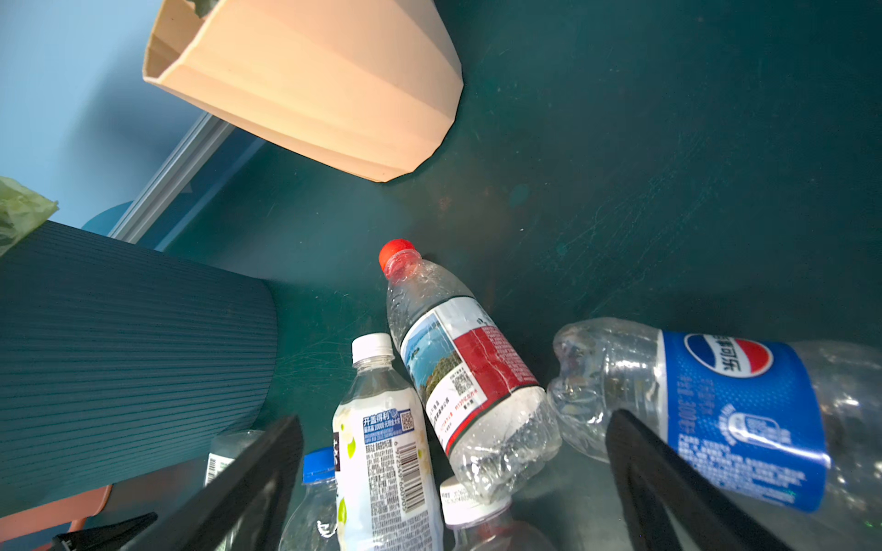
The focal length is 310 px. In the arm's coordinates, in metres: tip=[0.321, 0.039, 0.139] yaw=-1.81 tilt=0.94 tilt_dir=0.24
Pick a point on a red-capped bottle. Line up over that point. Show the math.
Red-capped bottle: at (482, 395)
Where the gripper would land: (513, 410)
Offset right in the picture ≈ -0.013 m
Offset up in the picture ≈ 0.006 m
Picture right, in the arm's axes = (cos(yaw), sin(yaw)) = (cos(-1.81), sin(-1.81)) = (-0.237, -0.972)
Picture up, in the arm's axes = (-sin(yaw), cos(yaw)) = (0.972, -0.237)
Move = offset right × picture right + offset up × picture up = -0.013 × (-0.237, -0.972) + 0.006 × (0.972, -0.237) = (0.009, 0.011) m
New position = tip + move = (0.321, 0.039) + (0.009, 0.011) = (0.330, 0.050) m
Length of the move = √(0.009² + 0.011²) = 0.014 m
Lined up before moving (within 0.02 m)? 0.014 < 0.02, so yes
